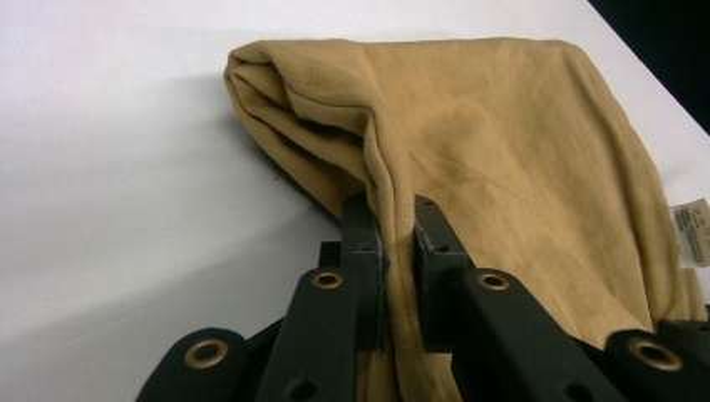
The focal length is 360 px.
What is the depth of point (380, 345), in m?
0.082
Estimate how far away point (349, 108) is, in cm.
9.1
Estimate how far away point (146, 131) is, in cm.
10.8
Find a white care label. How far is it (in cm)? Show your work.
Pixel: (689, 213)
Edge pixels: (689, 203), (689, 267)
Size in pixels = 267 - 203 = 64 px
Actual size ≈ 2.5 cm
Distance = focal length × actual size / size in pixels = 360 × 2.5 / 64 = 14.1 cm
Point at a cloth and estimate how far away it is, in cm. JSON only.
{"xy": [481, 124], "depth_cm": 16.1}
